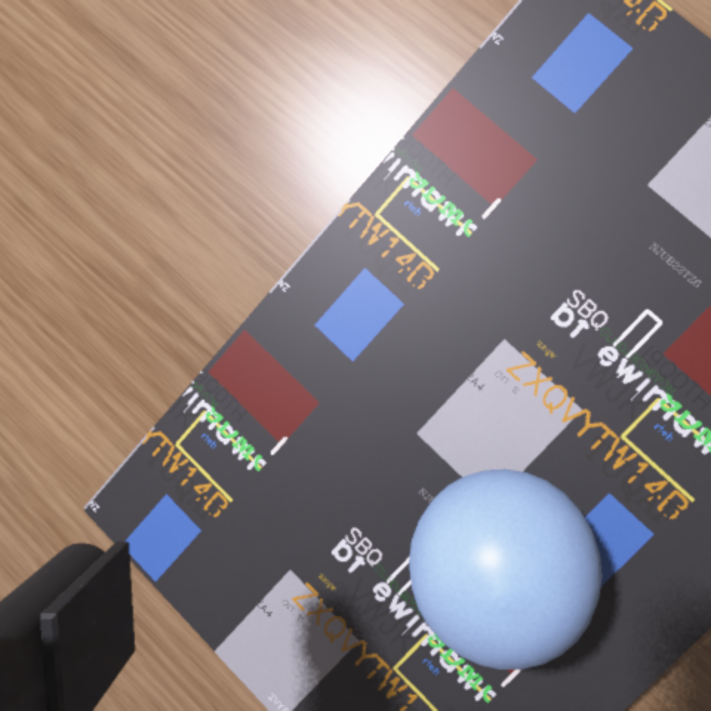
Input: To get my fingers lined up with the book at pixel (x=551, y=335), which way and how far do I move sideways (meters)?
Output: Right 0.027 m.
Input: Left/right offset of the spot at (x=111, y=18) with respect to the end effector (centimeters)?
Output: Left 10.6 cm.
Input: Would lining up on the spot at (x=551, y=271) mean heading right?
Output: Yep.
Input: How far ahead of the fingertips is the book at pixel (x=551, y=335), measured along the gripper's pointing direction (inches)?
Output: ~2.5 in.
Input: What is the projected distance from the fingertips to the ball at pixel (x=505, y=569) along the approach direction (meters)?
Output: ~0.018 m.
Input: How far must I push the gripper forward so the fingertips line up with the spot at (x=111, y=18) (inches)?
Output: ~4.7 in.
